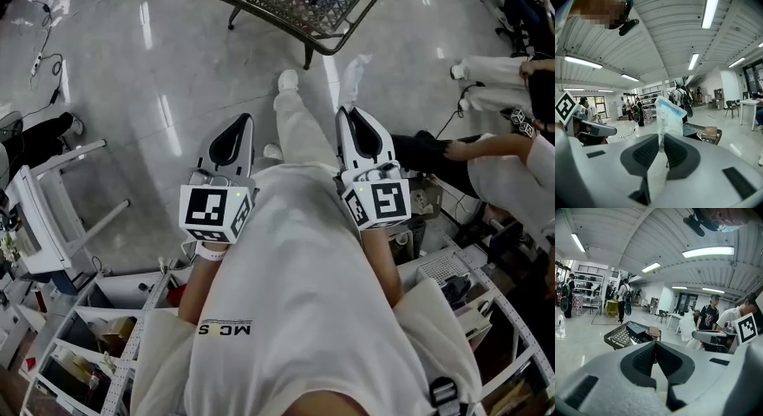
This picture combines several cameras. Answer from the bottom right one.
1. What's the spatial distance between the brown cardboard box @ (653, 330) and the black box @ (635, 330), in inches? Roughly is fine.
11in
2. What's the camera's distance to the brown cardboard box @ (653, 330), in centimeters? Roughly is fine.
87cm
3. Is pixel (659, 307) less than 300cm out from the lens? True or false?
False
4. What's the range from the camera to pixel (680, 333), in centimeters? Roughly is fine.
263cm
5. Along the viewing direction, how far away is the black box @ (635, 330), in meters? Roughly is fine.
0.71m
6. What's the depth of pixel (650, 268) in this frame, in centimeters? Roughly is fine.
232cm
